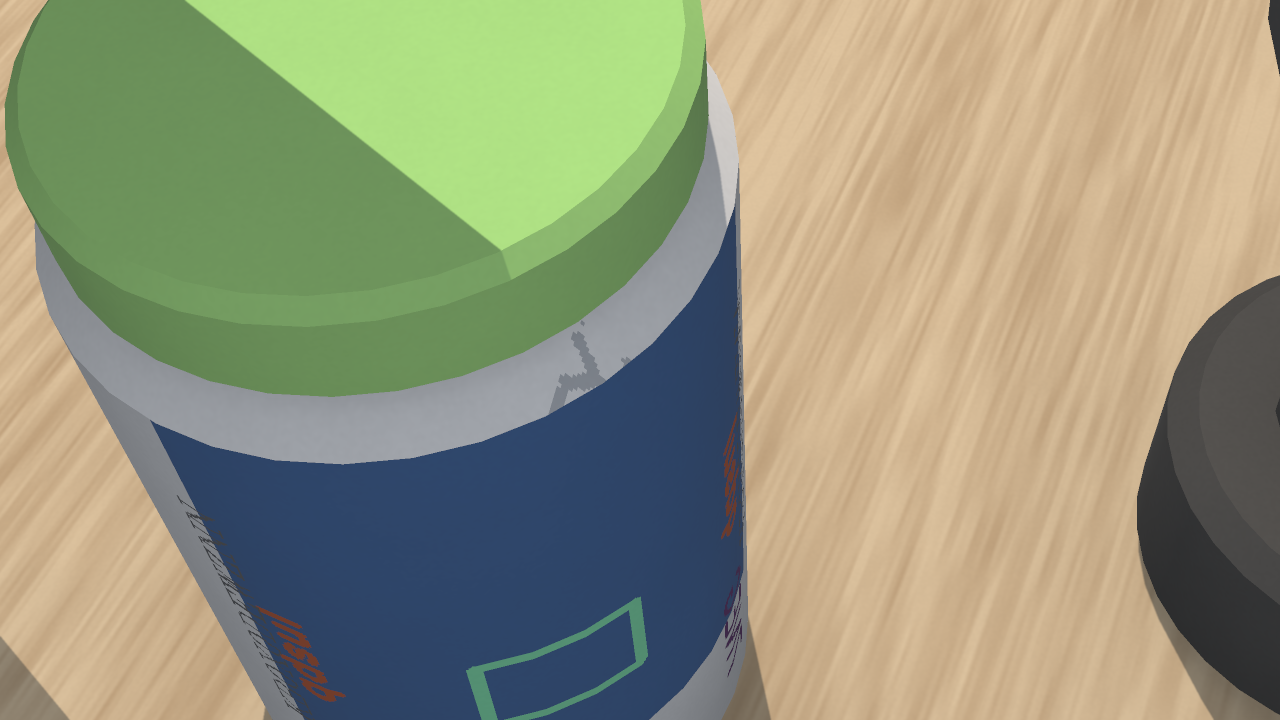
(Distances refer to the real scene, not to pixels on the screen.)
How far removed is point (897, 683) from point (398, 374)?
5.40 inches

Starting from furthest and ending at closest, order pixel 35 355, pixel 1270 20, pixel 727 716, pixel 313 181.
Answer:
pixel 35 355, pixel 727 716, pixel 1270 20, pixel 313 181

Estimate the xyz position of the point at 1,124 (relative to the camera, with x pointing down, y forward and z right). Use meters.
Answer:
(-0.050, 0.361, -0.137)

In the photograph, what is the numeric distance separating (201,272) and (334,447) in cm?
2.2

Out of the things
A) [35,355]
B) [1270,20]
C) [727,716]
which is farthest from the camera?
[35,355]

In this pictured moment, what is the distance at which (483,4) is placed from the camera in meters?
0.176

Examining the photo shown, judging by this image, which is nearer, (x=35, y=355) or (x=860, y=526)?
(x=860, y=526)

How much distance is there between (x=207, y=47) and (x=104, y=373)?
0.035 metres

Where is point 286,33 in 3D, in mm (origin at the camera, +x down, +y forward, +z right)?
(-34, 175, -37)

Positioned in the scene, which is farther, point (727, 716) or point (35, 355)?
point (35, 355)

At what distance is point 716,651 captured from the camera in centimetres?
24.3

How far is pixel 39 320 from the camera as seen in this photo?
327 mm

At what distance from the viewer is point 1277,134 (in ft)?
1.104

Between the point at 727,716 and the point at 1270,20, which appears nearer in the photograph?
the point at 1270,20

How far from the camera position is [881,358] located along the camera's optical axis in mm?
309

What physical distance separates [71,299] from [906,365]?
17.0 centimetres

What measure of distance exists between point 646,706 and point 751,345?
0.323 feet

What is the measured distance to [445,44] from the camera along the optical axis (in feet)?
0.565

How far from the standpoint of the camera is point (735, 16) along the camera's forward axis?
0.367 metres

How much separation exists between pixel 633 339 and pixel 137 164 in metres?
0.052

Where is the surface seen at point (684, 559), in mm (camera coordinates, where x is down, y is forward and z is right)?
(25, 212, 6)

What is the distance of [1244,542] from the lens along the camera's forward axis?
244 millimetres

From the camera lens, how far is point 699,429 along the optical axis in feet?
0.641
